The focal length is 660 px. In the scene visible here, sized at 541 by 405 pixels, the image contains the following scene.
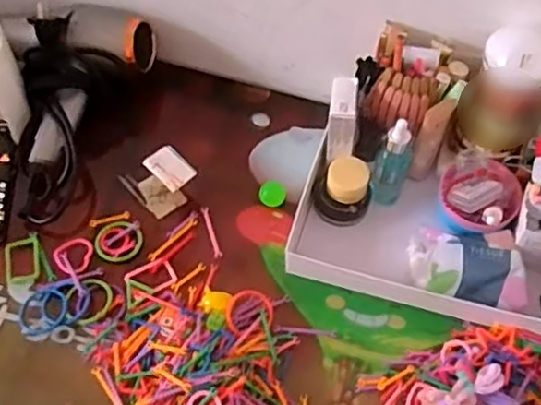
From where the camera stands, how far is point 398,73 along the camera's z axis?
64.6cm

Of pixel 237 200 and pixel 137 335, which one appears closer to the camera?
pixel 137 335

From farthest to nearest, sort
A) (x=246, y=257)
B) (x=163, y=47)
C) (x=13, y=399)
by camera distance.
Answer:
1. (x=163, y=47)
2. (x=246, y=257)
3. (x=13, y=399)

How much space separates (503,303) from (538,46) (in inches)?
9.76

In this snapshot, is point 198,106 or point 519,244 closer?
point 519,244

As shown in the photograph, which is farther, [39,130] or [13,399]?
[39,130]

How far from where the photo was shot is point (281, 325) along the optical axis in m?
0.656

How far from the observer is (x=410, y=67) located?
25.63 inches

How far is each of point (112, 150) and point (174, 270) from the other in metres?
0.222

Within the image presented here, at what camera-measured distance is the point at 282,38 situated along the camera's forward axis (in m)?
0.755

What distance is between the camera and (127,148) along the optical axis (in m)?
0.847

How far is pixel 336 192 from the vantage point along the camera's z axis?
69.1cm

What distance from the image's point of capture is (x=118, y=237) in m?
0.704

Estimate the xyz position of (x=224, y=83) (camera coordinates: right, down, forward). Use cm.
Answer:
(-5.5, -14.7, 82.8)

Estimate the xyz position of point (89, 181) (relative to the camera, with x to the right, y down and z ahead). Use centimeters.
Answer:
(-20.9, -2.4, 79.3)

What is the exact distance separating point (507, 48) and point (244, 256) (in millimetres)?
334

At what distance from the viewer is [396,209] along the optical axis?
2.349ft

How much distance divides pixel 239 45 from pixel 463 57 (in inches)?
10.71

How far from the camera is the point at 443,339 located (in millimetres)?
638

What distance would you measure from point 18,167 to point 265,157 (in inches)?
10.45

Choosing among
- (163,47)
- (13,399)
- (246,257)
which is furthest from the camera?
(163,47)

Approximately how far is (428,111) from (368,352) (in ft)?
0.819

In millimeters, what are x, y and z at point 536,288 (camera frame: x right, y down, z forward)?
(277, 89, 659)
